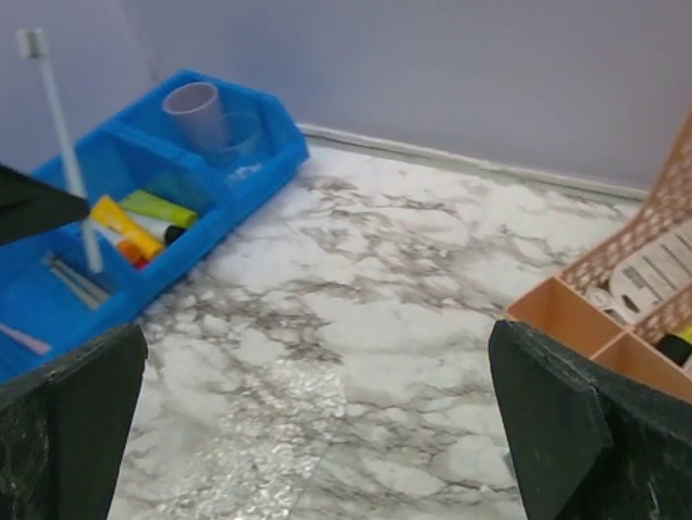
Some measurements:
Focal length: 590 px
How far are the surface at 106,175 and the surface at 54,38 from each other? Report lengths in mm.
about 227 mm
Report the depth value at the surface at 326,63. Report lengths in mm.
about 822 mm
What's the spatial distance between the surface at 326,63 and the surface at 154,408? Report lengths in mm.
about 508 mm
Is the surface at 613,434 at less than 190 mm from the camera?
yep
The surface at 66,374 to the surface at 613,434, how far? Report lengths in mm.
about 92 mm
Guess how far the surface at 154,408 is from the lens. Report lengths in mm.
about 621 mm
